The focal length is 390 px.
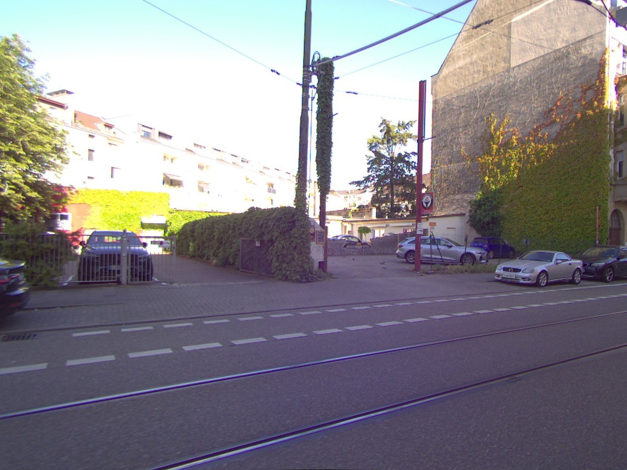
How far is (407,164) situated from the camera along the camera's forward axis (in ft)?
170

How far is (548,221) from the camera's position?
88.0ft

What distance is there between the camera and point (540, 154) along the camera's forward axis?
90.3ft

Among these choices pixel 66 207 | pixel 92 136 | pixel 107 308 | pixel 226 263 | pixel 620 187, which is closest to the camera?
pixel 107 308

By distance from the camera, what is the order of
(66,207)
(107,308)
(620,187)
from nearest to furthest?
(107,308) → (620,187) → (66,207)

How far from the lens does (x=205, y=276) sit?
537 inches

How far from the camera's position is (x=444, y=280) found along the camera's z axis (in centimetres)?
1397

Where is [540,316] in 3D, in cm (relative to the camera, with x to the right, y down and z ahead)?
(465, 161, 778)

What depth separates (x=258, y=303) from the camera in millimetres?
9202

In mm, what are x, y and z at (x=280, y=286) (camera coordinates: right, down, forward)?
(-959, 1450, 11325)

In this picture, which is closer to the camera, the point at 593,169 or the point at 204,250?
the point at 204,250

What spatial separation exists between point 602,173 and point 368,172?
112 feet

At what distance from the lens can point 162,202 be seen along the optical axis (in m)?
34.7

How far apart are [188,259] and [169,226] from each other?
11077 millimetres

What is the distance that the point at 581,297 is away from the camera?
10572 mm

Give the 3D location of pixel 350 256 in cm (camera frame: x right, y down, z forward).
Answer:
(221, 125, 2324)

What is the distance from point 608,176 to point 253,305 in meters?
25.9

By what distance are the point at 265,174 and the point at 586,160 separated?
200ft

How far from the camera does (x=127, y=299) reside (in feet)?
29.7

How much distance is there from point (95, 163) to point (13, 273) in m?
48.1

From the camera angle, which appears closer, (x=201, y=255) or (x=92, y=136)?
(x=201, y=255)

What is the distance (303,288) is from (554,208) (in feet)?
76.1

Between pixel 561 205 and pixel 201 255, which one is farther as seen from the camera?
pixel 561 205
